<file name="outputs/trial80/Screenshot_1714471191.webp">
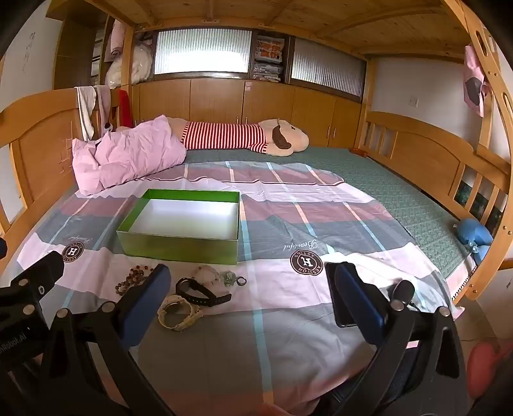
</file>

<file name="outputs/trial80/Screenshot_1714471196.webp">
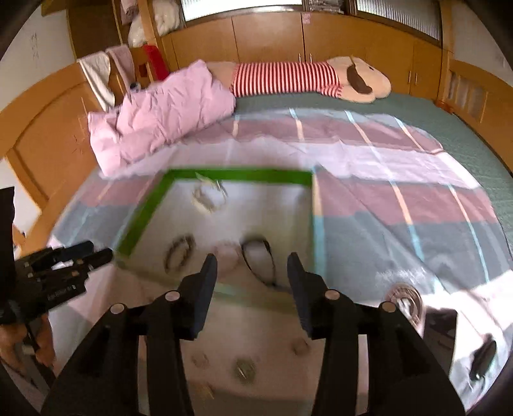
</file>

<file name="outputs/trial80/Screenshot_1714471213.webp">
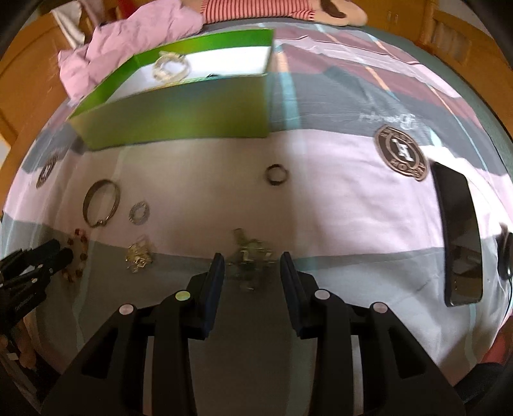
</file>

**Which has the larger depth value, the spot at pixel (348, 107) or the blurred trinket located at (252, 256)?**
the spot at pixel (348, 107)

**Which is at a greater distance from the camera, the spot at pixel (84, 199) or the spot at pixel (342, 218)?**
the spot at pixel (84, 199)

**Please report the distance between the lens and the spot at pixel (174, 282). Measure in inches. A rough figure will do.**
about 5 in

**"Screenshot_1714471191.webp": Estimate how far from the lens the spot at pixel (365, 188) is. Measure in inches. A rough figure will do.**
about 34 in

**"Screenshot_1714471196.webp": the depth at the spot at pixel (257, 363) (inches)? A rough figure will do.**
about 7 in

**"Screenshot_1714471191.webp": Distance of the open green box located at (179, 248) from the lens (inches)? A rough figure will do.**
about 15 in

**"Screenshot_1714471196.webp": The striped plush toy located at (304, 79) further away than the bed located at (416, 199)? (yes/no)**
yes

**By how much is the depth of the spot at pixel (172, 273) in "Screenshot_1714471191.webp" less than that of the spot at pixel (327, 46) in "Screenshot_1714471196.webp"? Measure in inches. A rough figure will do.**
16 in

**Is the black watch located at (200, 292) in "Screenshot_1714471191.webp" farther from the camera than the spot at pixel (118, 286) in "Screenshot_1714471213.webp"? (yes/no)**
yes

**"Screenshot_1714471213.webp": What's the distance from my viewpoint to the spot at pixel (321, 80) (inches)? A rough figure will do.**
about 10 in

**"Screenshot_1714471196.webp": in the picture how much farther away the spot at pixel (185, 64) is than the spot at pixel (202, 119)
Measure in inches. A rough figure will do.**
about 13 in

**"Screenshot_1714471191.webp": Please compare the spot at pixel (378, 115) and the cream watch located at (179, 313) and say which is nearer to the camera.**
the cream watch located at (179, 313)

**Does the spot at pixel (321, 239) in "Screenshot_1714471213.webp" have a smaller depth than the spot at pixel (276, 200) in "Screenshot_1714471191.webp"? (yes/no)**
yes

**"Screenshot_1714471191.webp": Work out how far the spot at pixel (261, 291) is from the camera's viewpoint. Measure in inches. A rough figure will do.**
about 14 in

